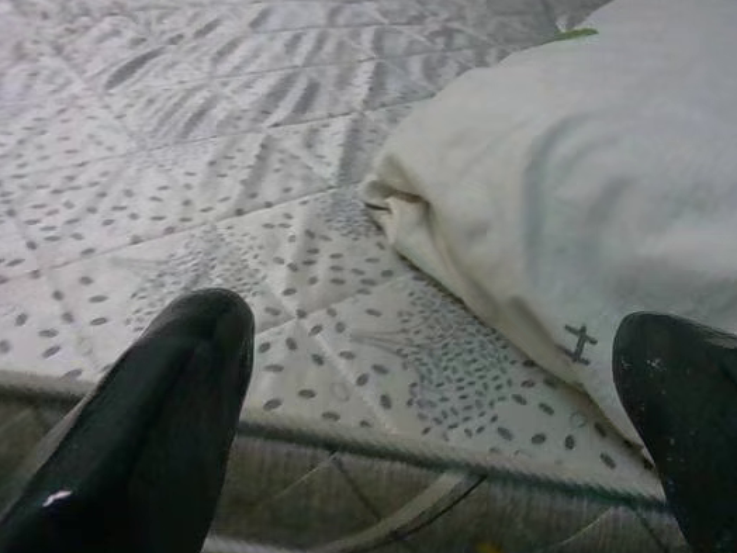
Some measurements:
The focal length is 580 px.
the surface at 203,511 z distance from camera: 3.1 inches.
the surface at 575,59 z distance from camera: 12.7 inches.
the surface at 111,82 z distance from camera: 20.5 inches.
